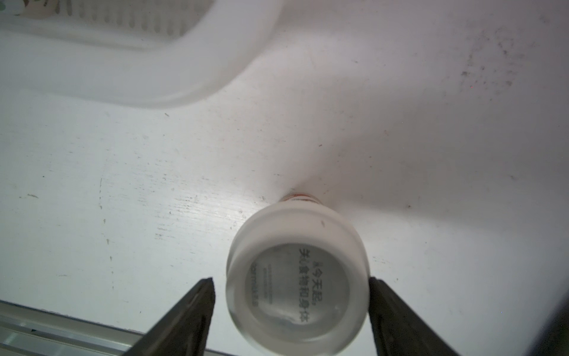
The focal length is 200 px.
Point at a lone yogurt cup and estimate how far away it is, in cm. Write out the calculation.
Pixel: (297, 273)
Edge pixels: (225, 274), (369, 274)
Apparent size = 369 - 225 = 144 px
Real size ≈ 6.2 cm
Distance from the camera = focal length × real size / apparent size = 200 × 6.2 / 144 = 8.6 cm
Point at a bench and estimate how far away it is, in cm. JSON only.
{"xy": [123, 185], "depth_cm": 17.0}
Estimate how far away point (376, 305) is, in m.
0.089
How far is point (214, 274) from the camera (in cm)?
17.9
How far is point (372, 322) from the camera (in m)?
0.092
